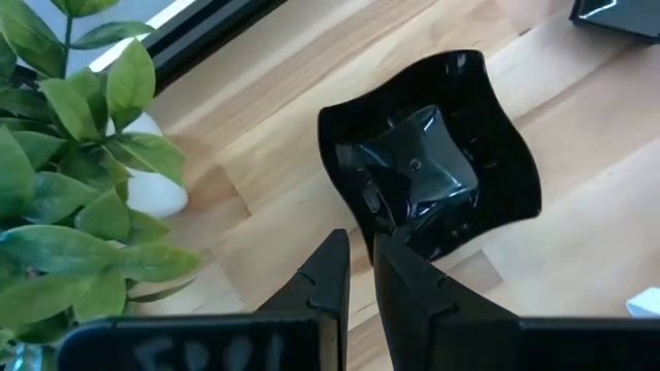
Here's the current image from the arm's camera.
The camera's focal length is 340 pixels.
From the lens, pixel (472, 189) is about 0.167m away.
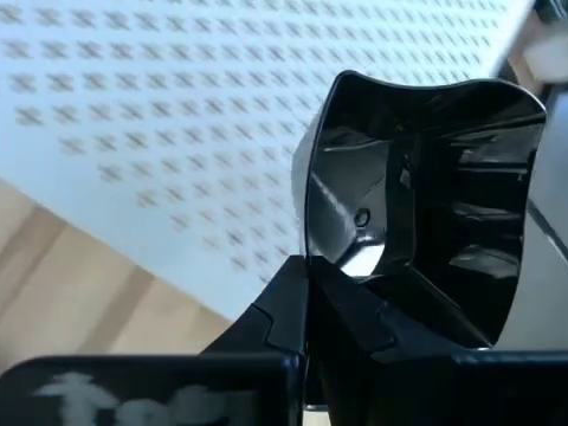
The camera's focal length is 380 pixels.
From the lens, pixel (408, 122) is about 0.140m away.
